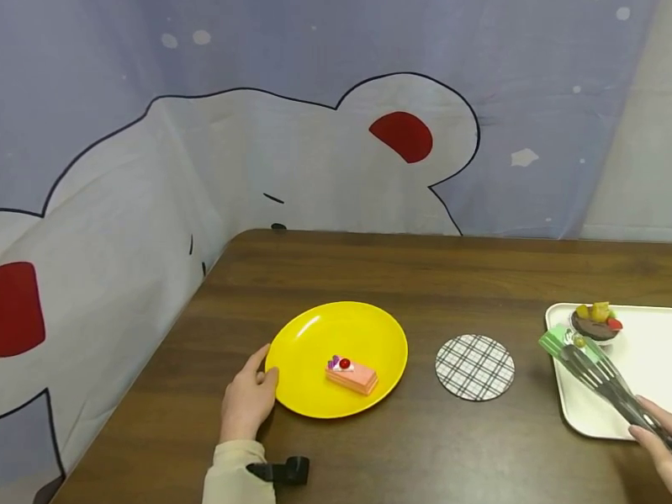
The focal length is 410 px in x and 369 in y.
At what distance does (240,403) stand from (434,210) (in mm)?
475

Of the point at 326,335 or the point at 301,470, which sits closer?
the point at 301,470

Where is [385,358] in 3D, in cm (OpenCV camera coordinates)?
(7.1, 16.3, 57.6)

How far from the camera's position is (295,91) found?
2.130 ft

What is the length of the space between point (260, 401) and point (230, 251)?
16.10 inches

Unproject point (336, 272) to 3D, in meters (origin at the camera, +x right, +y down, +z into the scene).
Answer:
(0.004, 0.041, 0.766)

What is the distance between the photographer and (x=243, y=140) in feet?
2.457

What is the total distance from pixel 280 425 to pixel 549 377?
0.370 metres

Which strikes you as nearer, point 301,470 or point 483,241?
point 301,470

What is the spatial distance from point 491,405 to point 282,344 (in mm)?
304

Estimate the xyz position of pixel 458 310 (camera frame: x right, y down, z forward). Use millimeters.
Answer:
(199, 105, 649)

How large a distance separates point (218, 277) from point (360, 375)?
37.7 centimetres

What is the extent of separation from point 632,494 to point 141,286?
0.712m

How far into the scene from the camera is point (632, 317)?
1.846 feet

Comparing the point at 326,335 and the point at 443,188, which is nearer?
the point at 326,335

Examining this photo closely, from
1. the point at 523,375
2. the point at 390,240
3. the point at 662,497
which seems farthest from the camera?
the point at 390,240

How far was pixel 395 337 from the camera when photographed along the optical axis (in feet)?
1.959

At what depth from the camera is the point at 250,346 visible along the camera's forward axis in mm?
669

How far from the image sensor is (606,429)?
0.459 m

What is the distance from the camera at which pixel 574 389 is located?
49.9 cm

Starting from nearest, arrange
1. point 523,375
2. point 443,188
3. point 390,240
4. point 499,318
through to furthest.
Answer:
point 523,375, point 499,318, point 443,188, point 390,240

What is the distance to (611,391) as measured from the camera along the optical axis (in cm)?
42.3

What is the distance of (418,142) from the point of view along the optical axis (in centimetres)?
65.4
